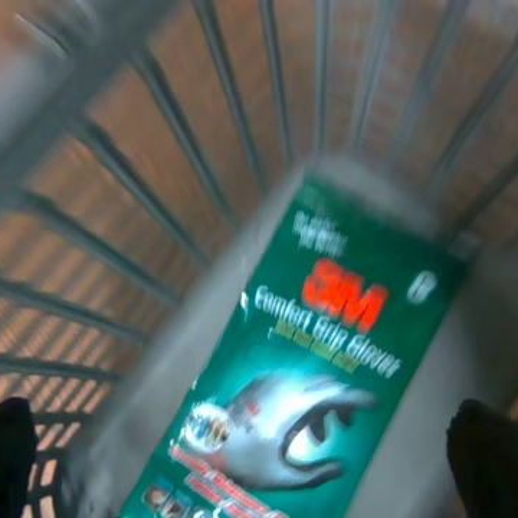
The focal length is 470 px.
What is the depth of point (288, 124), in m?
0.324
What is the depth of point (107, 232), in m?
0.230
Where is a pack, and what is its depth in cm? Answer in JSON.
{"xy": [268, 445], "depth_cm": 32.9}
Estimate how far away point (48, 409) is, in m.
0.278
